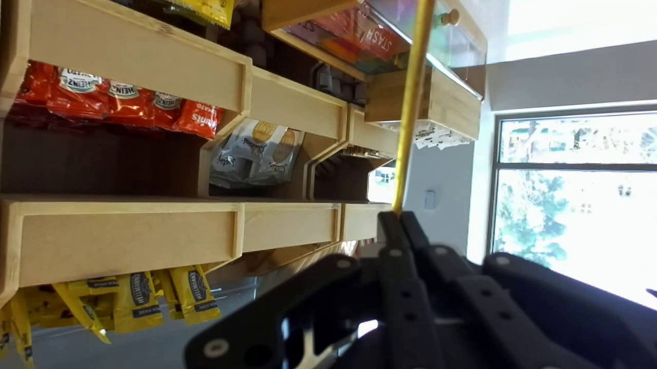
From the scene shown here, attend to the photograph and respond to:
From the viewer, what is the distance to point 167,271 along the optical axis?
29.4 centimetres

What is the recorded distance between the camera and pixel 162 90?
0.276 m

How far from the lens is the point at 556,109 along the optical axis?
201.8cm

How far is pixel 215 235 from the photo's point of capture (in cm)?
31.7

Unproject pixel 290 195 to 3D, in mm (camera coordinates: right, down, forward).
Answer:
(-55, 12, 514)

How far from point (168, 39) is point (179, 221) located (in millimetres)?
136

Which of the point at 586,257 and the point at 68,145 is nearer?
the point at 68,145

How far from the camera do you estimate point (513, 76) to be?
6.581 ft

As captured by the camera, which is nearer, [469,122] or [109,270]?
[109,270]

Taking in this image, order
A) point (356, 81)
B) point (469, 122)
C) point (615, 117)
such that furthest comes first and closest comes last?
point (615, 117)
point (356, 81)
point (469, 122)

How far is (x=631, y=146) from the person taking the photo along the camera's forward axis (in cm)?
192.1

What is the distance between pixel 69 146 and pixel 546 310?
400 mm

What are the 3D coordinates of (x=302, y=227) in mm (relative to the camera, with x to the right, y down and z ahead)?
(-32, 46, 421)

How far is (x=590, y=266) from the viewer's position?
213.2cm

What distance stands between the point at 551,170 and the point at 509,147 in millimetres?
258

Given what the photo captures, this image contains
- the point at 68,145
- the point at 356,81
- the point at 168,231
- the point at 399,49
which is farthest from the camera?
the point at 356,81

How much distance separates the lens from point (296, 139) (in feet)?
1.604

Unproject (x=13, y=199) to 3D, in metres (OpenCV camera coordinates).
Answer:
(-0.182, 0.007, 0.216)

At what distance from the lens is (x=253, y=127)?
423 millimetres

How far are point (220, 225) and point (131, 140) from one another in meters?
0.162

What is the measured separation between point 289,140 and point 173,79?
0.209 metres

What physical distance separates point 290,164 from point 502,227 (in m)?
2.151

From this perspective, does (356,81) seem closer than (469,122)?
No
